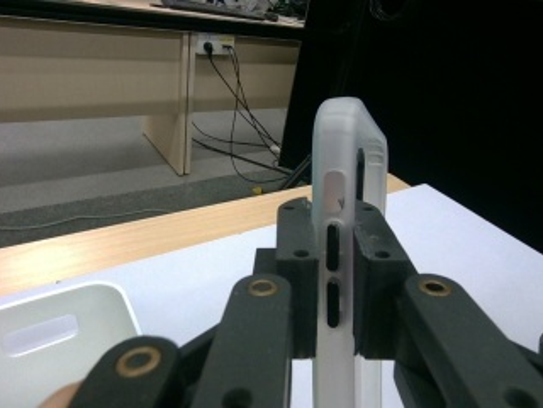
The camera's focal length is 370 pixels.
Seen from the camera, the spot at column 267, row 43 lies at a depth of 1.701 meters.
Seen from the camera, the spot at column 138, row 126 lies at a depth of 2.323 meters.
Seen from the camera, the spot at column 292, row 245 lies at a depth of 0.085 meters.
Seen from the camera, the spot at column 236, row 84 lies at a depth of 1.724 meters.
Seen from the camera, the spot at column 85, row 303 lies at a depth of 0.252 meters.
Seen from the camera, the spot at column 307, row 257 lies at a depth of 0.080 meters.
